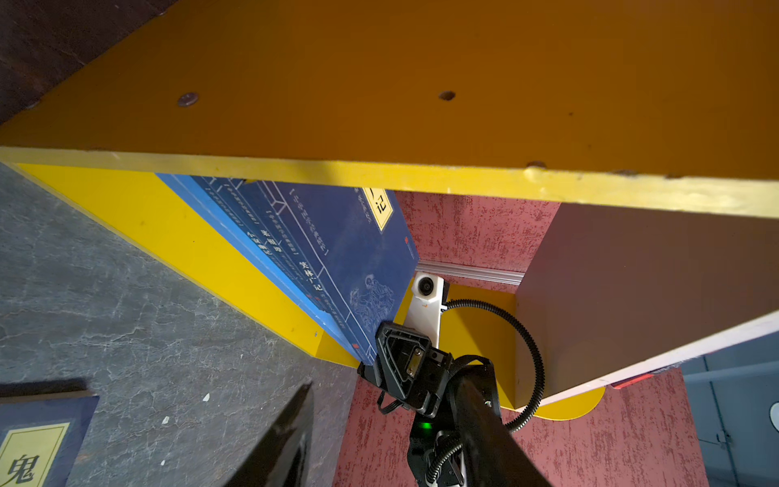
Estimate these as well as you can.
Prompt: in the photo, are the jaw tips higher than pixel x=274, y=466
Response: Yes

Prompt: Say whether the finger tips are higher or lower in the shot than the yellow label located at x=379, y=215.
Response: Lower

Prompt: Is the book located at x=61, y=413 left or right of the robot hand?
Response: Left

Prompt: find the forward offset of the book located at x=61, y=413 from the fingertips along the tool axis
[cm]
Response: 6.8 cm

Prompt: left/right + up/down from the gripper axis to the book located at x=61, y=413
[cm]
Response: 23.6 cm to the left; 10.7 cm down

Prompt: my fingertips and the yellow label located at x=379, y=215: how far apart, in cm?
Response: 17.7 cm

